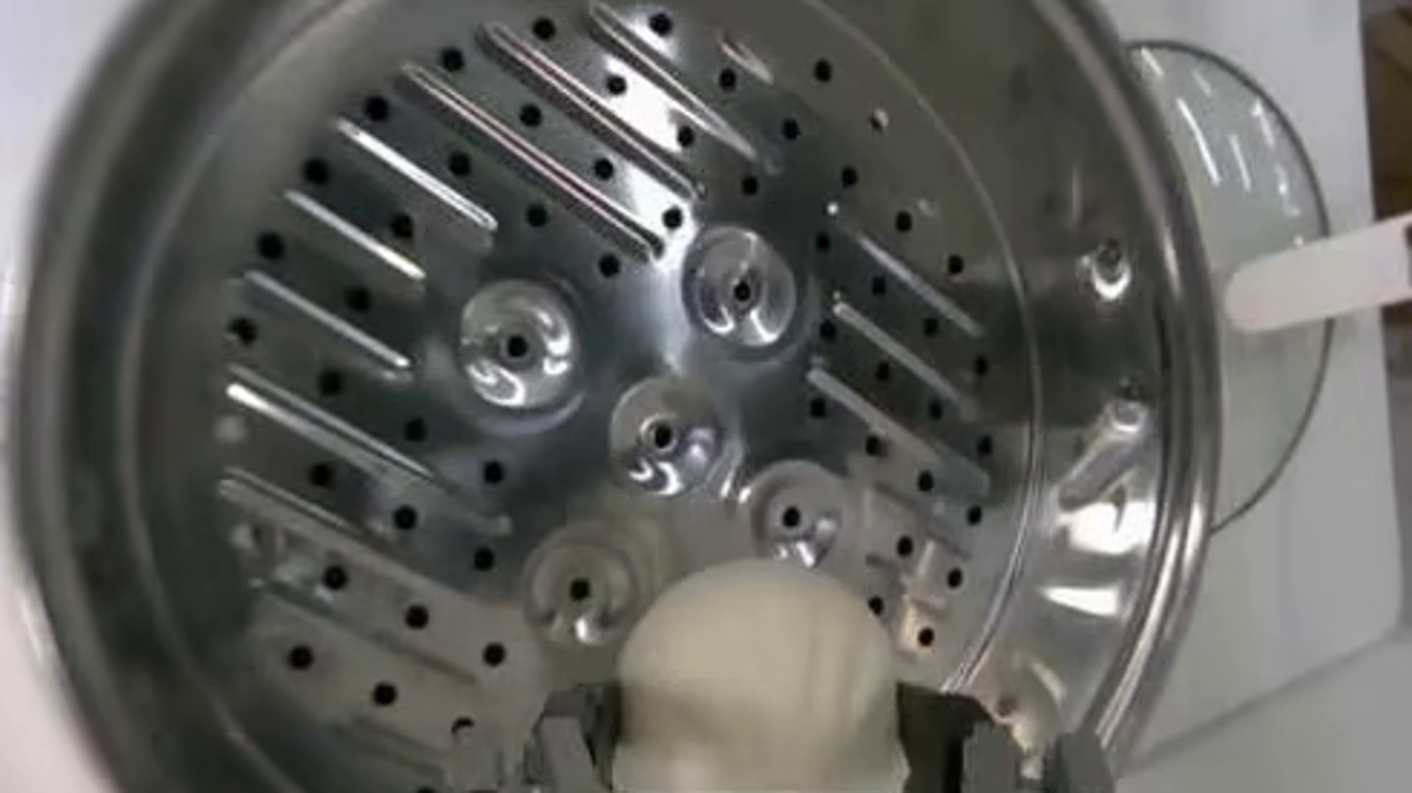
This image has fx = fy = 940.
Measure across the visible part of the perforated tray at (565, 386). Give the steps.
True span ≈ 29.2 cm
Opposite edges: (18, 475), (1212, 475)
Span in pixels = 1212 - 18 = 1194 px
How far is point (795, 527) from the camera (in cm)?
30.5
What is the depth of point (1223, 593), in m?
0.602
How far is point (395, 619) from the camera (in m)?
0.260
